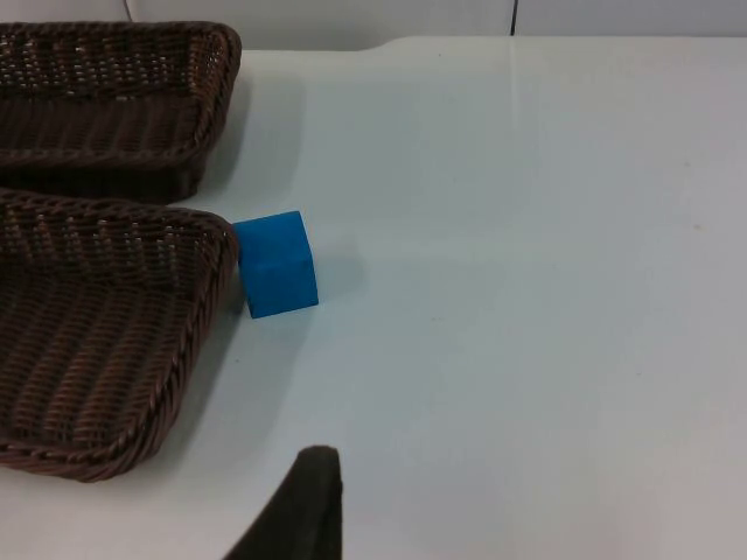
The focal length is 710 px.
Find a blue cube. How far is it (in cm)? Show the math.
Location: (277, 265)
Opposite edges: (266, 217), (285, 312)
Apparent size = √((285 − 266)² + (312 − 217)²) = 97 px
Actual size ≈ 6.8 cm
Distance = focal length × actual size / apparent size = 710 × 6.8 / 97 = 49.8 cm
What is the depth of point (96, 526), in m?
0.407
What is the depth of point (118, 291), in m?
0.504
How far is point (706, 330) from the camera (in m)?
0.480
